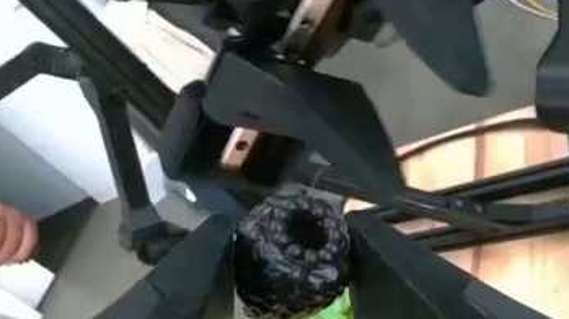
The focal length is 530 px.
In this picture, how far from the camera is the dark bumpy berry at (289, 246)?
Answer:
0.096 m
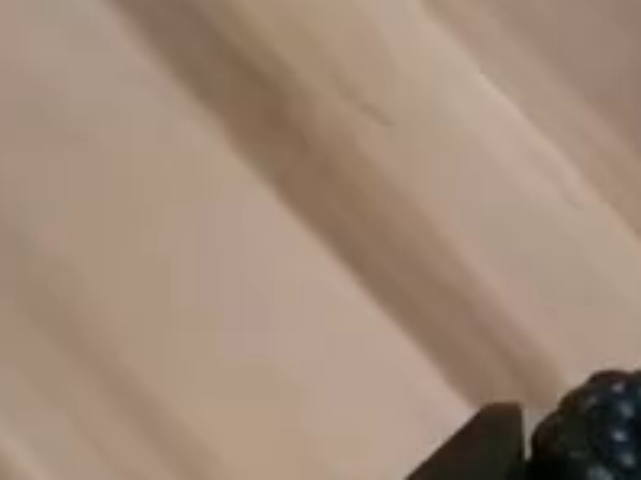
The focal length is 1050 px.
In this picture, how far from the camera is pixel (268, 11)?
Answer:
0.190 m
